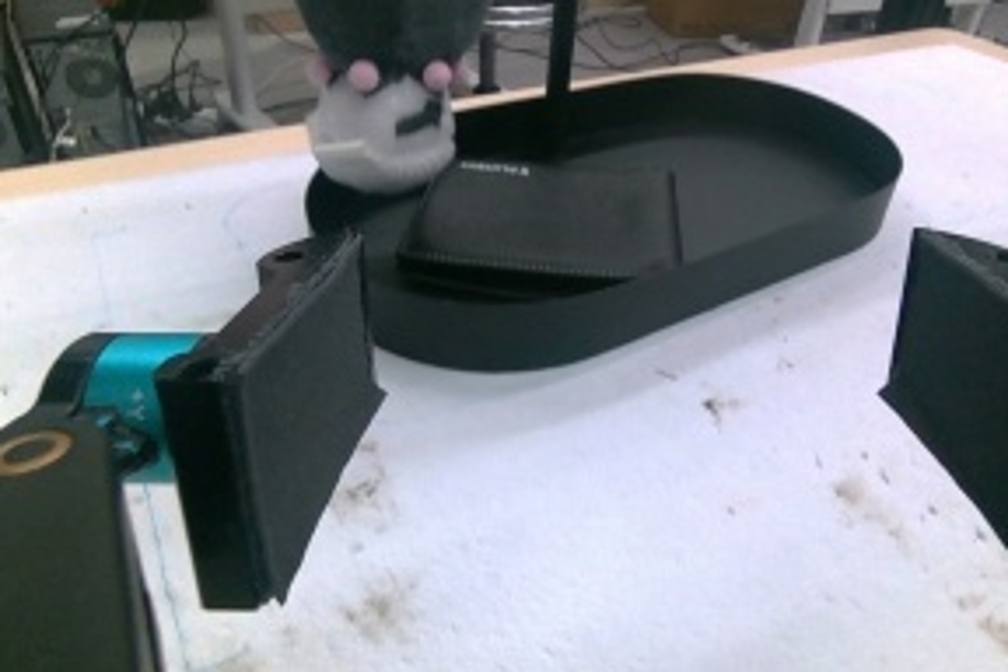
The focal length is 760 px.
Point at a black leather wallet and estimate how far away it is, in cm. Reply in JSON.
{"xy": [526, 229], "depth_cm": 31.4}
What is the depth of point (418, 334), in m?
0.258
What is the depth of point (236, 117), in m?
1.737
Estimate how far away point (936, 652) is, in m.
0.193
